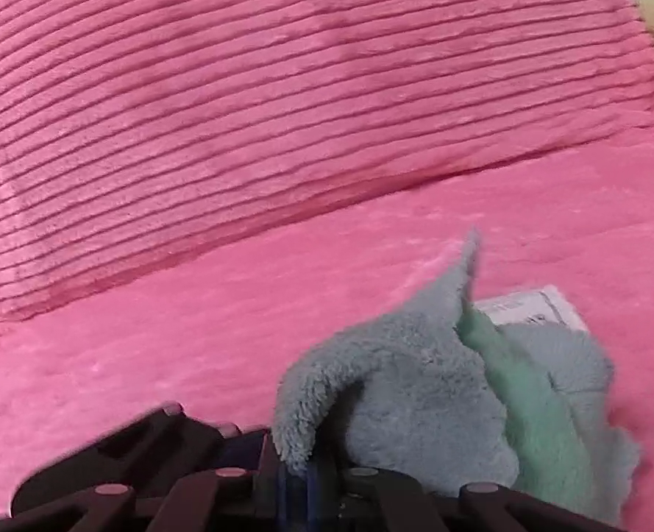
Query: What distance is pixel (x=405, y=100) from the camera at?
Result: 50.9 centimeters
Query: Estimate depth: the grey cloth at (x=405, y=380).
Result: 11.8 centimeters
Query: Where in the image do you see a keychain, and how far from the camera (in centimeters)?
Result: no keychain visible
